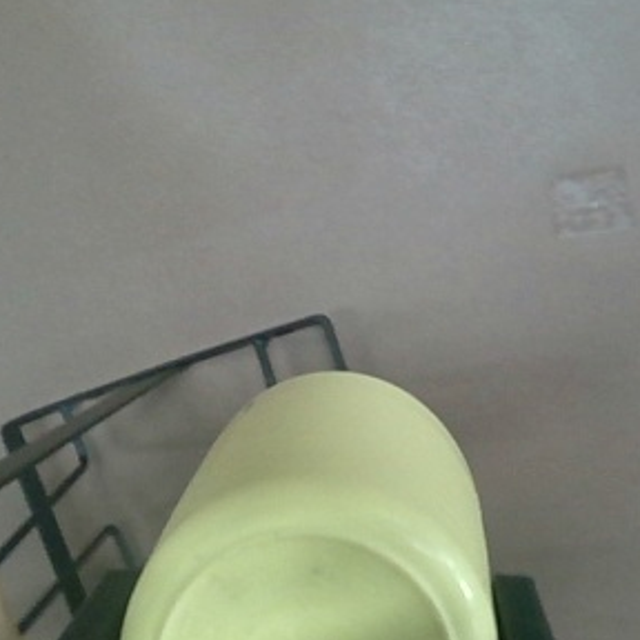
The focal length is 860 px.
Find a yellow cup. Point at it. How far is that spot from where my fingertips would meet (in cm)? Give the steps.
Where the fingertips would meet: at (324, 614), depth ~ 16.4 cm
Yellow cup: at (314, 618), depth ~ 12.2 cm
Forward = object depth - fingertip depth = 12.2 - 16.4 = -4.2 cm
Right of the fingertips ~ 0.1 cm
Down from the fingertips ~ -1.5 cm
Total distance = sqrt(forward**2 + right**2 + down**2) = sqrt((-4.2)**2 + 0.1**2 + (-1.5)**2) = 4.5 cm
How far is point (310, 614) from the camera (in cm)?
12.2
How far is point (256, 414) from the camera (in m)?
0.175
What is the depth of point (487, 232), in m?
0.321
